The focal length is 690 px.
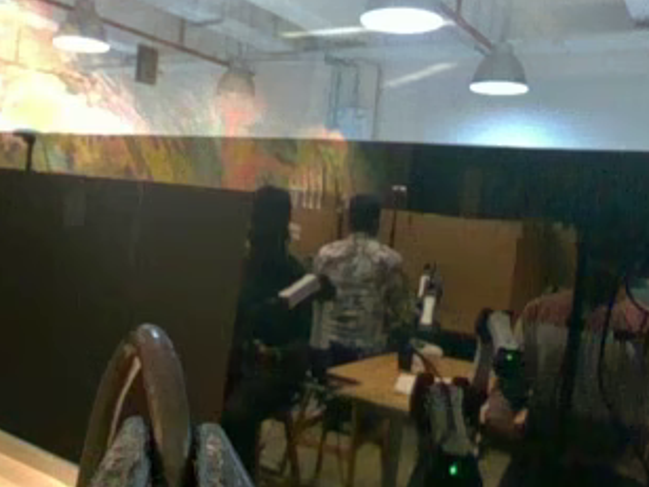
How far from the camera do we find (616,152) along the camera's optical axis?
71.9 cm

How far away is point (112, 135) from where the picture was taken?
0.964 metres

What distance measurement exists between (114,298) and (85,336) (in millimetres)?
73

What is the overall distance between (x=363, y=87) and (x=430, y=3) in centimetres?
11.5

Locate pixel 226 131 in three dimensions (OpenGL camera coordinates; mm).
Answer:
(-128, 145, -882)

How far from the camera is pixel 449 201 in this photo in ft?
2.525

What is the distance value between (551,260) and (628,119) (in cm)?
15.2

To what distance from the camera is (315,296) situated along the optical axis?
0.813m

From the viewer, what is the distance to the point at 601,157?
0.724 metres

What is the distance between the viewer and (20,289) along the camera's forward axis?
3.207 ft

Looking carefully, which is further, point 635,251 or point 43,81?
point 43,81

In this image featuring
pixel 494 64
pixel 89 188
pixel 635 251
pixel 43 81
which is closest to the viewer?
pixel 635 251

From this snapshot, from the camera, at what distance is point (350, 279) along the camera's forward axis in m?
0.801

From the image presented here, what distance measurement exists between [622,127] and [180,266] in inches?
19.75

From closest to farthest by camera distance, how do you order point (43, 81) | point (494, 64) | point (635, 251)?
point (635, 251)
point (494, 64)
point (43, 81)

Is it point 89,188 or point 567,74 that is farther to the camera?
point 89,188

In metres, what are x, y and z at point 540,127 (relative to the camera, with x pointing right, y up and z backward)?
(0.211, 0.118, -0.742)

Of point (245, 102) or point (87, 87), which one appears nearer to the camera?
point (245, 102)

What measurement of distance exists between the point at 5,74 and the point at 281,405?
72.7 cm

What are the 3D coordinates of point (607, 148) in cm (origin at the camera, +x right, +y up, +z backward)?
(26.5, 9.2, -72.1)

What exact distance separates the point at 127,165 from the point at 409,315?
448mm

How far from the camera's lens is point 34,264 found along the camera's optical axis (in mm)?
969

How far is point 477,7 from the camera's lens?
768 mm
